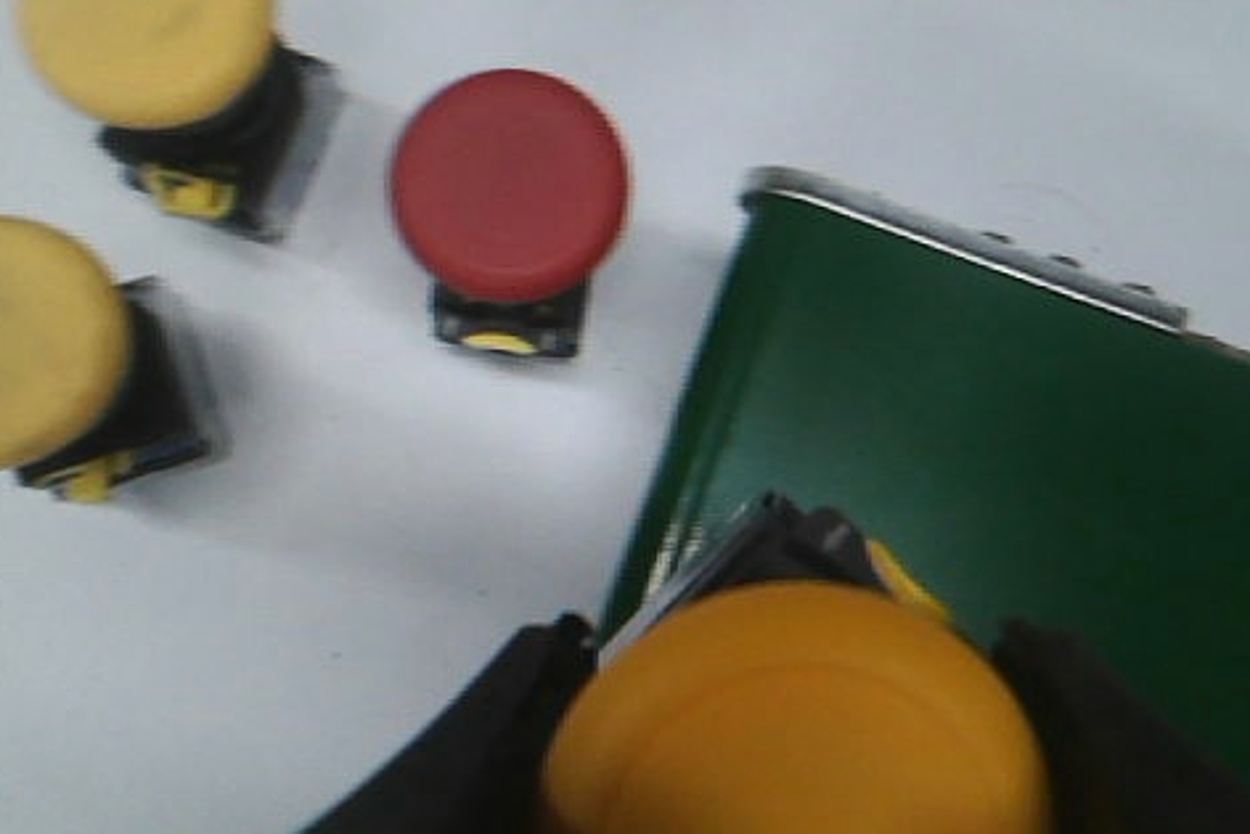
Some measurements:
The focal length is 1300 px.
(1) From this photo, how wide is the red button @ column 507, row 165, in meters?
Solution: 0.04
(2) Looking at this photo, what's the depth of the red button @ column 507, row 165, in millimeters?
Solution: 209
